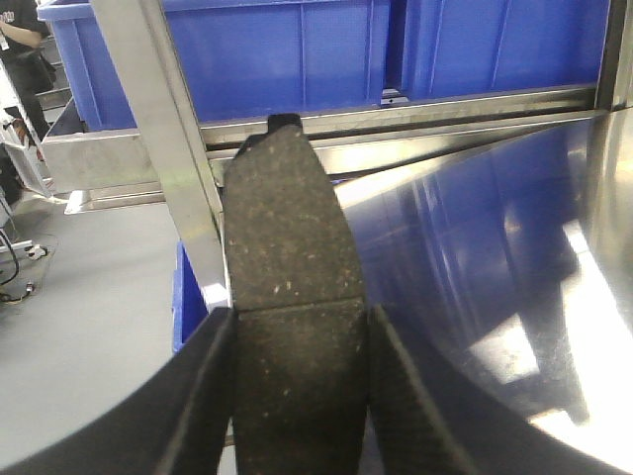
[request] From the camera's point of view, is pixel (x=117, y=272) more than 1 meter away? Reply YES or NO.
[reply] YES
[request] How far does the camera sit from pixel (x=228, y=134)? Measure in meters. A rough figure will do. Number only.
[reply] 0.64
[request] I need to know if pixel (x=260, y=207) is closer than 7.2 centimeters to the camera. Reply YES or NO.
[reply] NO
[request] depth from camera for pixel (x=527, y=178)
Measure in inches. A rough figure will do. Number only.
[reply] 22
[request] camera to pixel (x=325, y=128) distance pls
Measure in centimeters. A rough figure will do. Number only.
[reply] 66
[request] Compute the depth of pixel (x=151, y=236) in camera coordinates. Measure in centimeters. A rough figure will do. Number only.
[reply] 219
